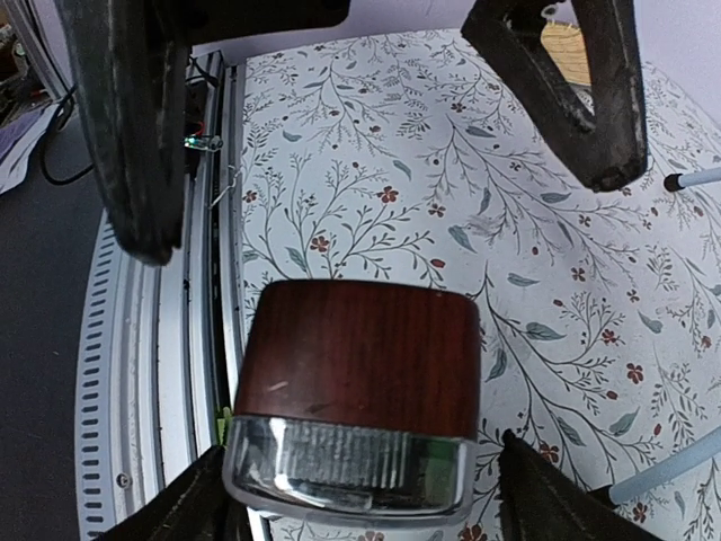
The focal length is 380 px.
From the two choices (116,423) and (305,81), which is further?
(305,81)

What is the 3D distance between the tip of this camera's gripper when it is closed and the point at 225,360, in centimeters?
20.4

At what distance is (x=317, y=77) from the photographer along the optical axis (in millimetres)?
463

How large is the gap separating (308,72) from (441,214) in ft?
0.985

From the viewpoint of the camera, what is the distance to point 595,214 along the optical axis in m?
0.314

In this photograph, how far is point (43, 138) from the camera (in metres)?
0.441

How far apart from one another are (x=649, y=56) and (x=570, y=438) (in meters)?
0.702

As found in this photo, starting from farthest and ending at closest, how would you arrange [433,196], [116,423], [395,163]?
[395,163]
[433,196]
[116,423]

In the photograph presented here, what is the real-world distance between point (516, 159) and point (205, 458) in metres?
0.371

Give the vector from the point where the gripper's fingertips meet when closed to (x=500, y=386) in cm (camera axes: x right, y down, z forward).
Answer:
(9.2, 2.8, 14.7)

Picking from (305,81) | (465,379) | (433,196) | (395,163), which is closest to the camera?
(465,379)

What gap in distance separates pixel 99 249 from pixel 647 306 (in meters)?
0.512

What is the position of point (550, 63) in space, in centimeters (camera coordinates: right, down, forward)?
(5.2, -5.6, 8.7)

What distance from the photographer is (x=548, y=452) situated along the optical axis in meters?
0.212

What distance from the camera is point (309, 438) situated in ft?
0.159

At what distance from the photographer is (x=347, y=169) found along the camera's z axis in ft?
1.179

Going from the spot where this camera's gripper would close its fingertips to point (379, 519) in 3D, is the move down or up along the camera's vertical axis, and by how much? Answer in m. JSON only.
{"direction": "up", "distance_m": 0.018}

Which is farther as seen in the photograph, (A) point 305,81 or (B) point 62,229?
(A) point 305,81

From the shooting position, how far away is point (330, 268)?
0.300 meters

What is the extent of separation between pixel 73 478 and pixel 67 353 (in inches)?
4.38

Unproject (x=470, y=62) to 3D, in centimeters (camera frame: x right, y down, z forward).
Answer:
(15.1, -28.5, 46.9)

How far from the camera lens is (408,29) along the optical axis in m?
0.593

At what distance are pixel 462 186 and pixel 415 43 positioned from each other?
0.311m

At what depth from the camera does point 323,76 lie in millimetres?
464

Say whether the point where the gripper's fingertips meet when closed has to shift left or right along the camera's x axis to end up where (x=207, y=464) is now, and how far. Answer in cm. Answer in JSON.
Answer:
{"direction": "left", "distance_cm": 3.9}

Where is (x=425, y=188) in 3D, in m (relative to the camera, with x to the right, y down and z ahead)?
(0.057, -0.071, 0.340)

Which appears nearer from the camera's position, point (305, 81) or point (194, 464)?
point (194, 464)
